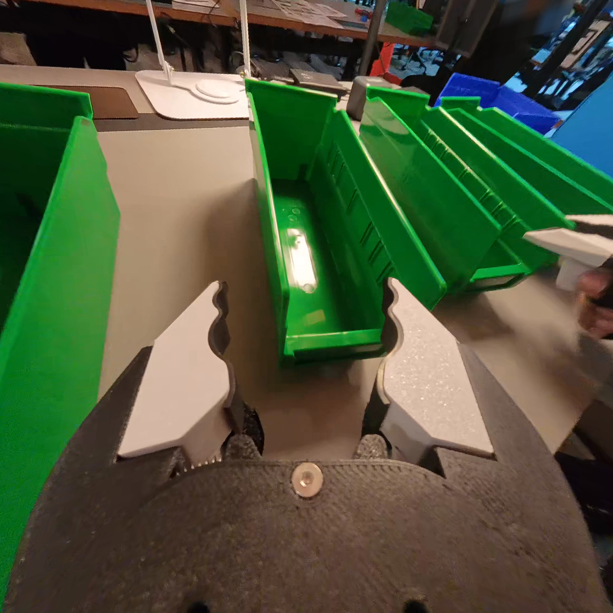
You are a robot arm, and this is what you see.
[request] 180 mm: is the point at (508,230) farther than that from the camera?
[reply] yes
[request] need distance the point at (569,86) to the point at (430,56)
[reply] around 2170 mm
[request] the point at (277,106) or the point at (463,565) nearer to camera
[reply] the point at (463,565)
